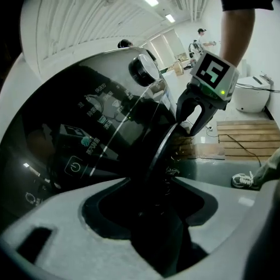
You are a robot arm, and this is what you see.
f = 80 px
Q1. the control knob located at (144, 68) or the spot at pixel (197, 175) nearer to camera
A1. the control knob located at (144, 68)

Q2. Estimate depth: the spot at pixel (95, 101).
A2. approx. 3.2 in

Q3. camera to the spot at pixel (206, 81) distance pls
A3. approx. 4.1 in

Q4. Give me the difference in range between the spot at pixel (217, 116) and the spot at pixel (137, 73), the first being farther.
A4. approx. 36.0 in

Q5. Can you tell if the spot at pixel (181, 87) is closer to the camera than the spot at pixel (198, 86)? (yes/no)
A5. no

Q6. Not the pixel distance, the real one: how far is the spot at pixel (181, 87) from the control knob located at (144, 68)?
A6. approx. 128.8 in

Q7. If you measured straight from the spot at pixel (197, 175) to the spot at pixel (206, 81) with a ruler, what would you get?
A7. approx. 31.5 in

